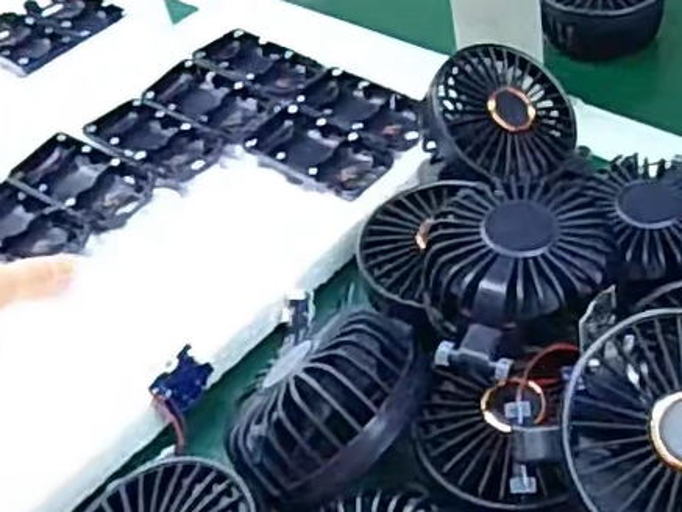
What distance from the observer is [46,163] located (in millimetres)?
589

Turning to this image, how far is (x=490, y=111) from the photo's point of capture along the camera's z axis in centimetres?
48.7

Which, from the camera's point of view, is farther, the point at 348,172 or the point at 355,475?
the point at 348,172

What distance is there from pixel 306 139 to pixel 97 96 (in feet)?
0.535

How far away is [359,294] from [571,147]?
0.497 feet

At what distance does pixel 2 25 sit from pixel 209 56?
0.672 ft

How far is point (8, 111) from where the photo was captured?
640 mm

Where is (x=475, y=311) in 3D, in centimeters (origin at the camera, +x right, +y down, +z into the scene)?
(5.6, 2.3, 36.9)

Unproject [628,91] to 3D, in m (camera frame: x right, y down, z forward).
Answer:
(0.214, -0.123, 0.644)

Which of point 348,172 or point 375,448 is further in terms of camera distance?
point 348,172

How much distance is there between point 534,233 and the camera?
1.246 ft

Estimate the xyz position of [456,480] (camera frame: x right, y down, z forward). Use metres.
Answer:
(0.046, 0.088, 0.360)

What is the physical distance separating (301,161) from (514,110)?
5.31 inches

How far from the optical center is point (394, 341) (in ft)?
1.262

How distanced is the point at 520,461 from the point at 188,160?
31.8cm

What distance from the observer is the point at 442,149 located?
48.5 centimetres

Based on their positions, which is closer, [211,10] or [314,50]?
[314,50]

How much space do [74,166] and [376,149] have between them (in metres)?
0.191

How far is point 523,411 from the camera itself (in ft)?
1.107

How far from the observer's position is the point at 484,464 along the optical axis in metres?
0.359

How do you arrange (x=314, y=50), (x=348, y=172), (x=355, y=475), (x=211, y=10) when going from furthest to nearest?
(x=211, y=10), (x=314, y=50), (x=348, y=172), (x=355, y=475)

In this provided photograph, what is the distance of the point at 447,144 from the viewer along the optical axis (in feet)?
1.580

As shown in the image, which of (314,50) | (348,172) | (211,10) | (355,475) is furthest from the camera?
(211,10)
